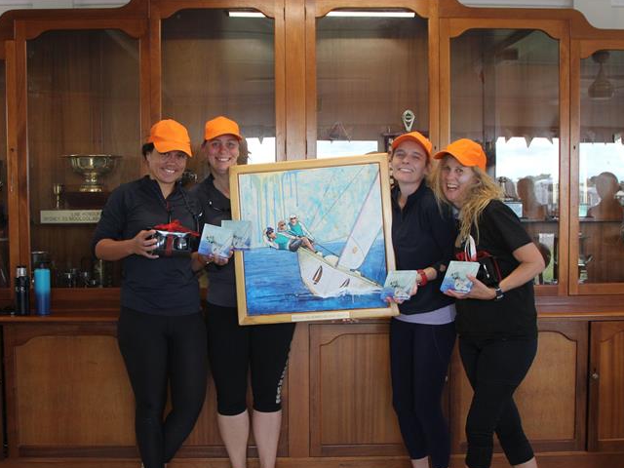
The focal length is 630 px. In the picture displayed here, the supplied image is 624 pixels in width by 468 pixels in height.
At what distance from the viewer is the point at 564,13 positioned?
10.7ft

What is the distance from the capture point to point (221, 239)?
2433 mm

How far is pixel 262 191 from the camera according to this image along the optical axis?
257 cm

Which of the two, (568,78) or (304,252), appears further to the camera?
(568,78)

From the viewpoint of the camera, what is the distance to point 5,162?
3.34m

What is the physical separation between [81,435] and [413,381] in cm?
160

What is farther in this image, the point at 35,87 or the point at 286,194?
the point at 35,87

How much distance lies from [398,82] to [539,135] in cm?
81

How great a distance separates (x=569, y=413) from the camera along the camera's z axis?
10.0 ft

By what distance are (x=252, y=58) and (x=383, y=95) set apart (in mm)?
711

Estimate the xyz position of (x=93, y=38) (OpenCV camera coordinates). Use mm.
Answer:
(-1117, -997, 3234)

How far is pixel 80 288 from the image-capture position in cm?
323

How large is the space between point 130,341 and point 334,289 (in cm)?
85

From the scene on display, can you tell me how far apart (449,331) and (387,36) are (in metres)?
1.56

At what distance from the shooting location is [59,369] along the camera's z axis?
2975mm

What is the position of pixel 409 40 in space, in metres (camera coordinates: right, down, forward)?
(0.49, -0.98, 3.22)

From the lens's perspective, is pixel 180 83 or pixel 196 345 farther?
pixel 180 83

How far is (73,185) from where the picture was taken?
3.33m

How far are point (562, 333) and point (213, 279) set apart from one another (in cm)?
168

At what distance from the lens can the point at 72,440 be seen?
299 centimetres

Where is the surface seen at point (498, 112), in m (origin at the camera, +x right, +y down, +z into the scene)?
(1.01, -0.66, 3.45)
